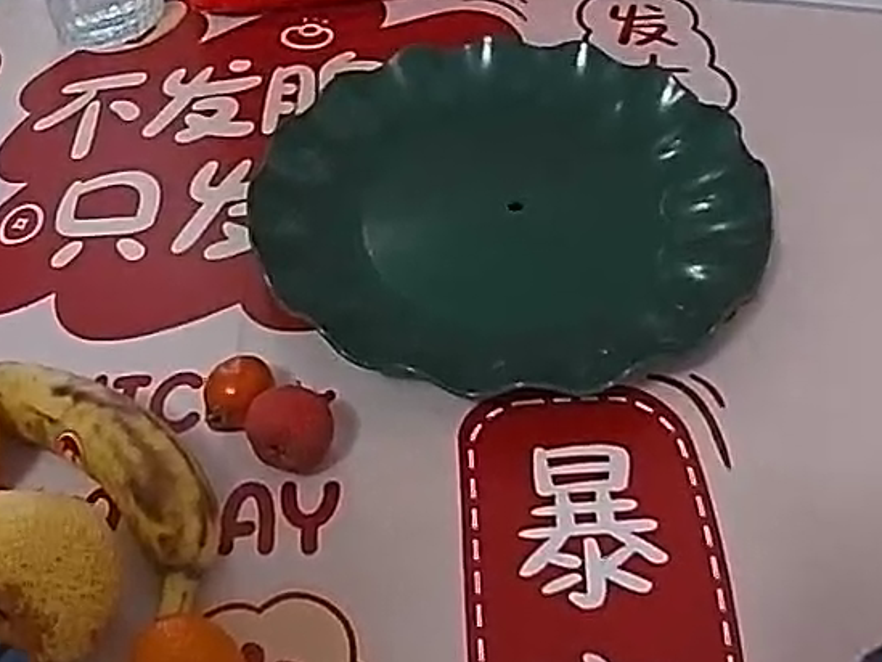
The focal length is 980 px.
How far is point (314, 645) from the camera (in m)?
0.334
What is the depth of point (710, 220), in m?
0.435
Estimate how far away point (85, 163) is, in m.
0.508
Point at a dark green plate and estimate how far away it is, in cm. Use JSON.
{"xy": [482, 219], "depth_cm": 45.3}
